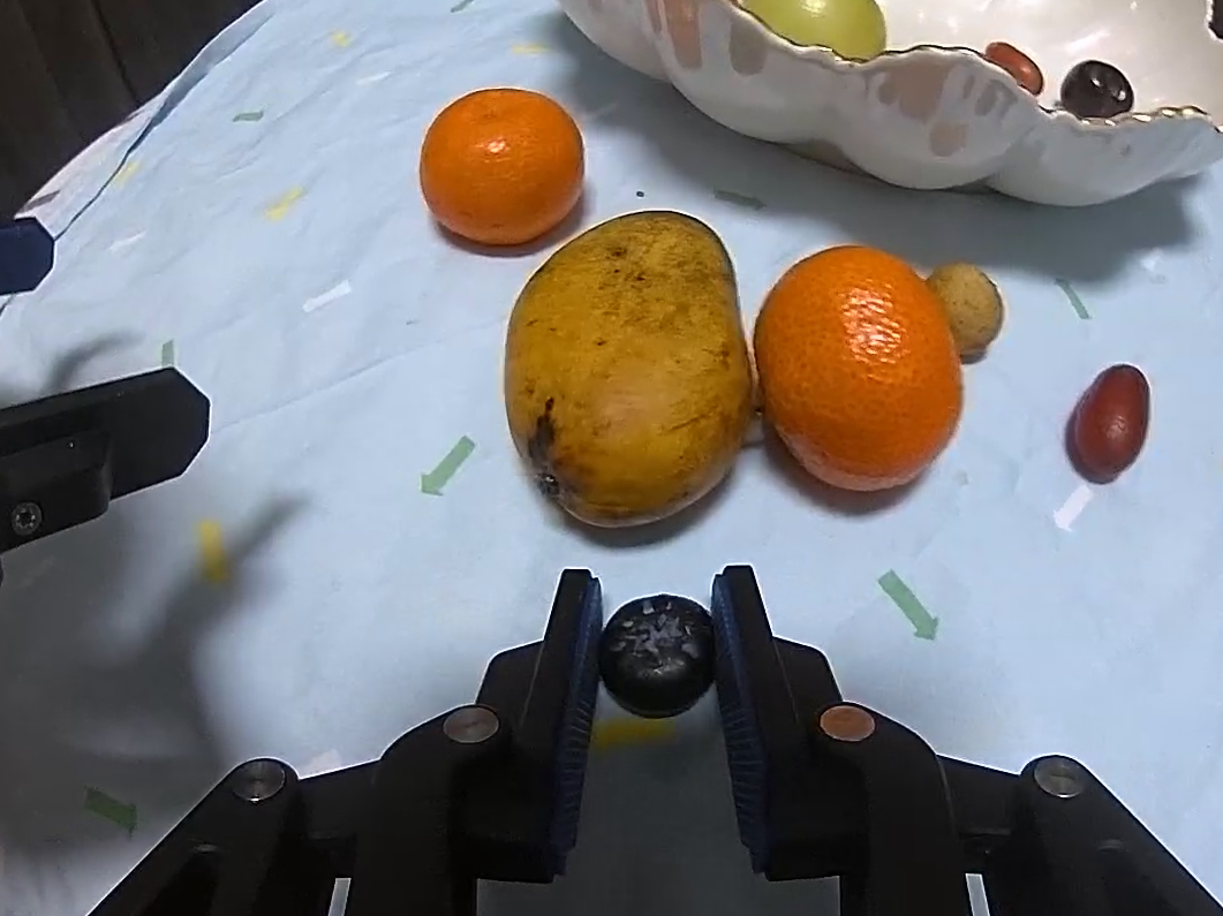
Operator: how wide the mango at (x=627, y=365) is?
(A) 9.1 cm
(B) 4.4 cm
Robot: (B)
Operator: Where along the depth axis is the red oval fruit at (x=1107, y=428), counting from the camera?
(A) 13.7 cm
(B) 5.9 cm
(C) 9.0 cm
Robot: (A)
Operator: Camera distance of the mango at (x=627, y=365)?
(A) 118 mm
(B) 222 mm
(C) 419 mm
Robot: (A)
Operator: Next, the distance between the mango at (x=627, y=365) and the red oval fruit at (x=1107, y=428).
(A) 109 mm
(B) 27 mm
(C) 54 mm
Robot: (A)
